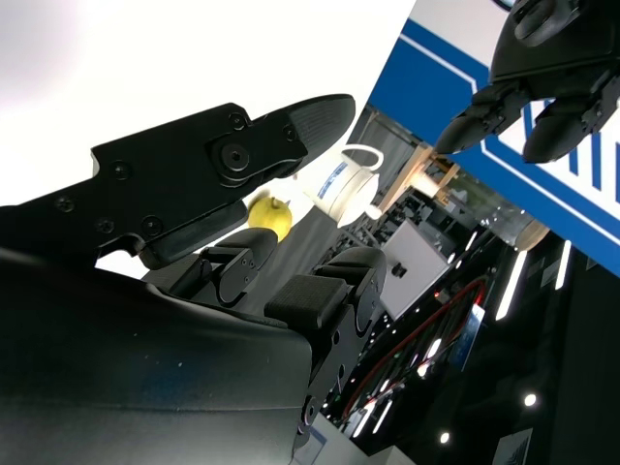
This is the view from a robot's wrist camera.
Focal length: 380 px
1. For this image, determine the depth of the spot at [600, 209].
97.1 cm
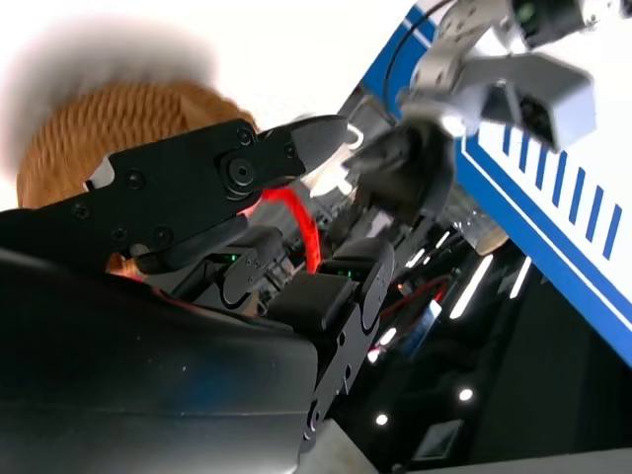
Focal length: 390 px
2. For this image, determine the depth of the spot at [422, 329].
411.1 cm
